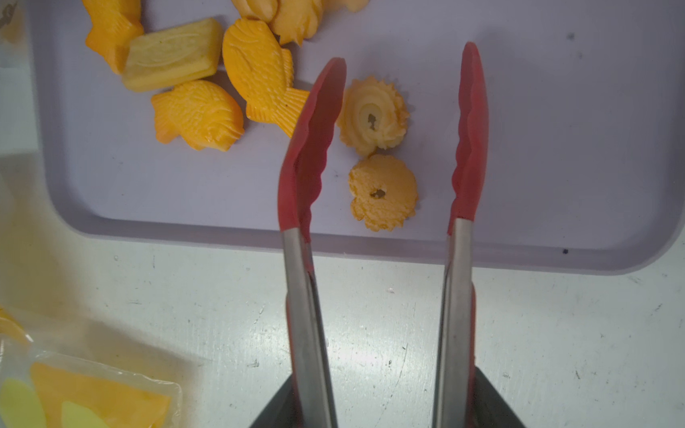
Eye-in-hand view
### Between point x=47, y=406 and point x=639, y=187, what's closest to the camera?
Point x=639, y=187

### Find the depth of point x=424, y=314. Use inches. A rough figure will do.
7 inches

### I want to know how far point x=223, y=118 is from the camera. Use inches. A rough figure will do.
6 inches

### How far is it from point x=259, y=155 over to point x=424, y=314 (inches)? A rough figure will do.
6 inches

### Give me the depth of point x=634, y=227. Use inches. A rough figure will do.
6 inches

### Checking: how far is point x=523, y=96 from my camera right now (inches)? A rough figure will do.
6 inches

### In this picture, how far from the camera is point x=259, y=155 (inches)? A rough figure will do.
7 inches

